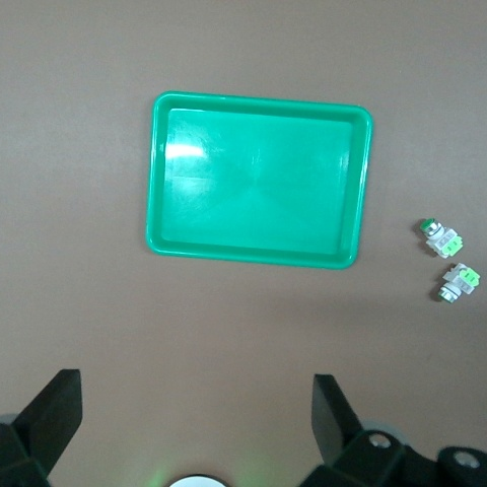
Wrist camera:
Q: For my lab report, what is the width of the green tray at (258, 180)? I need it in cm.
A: 33.6 cm
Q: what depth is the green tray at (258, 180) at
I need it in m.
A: 0.632 m
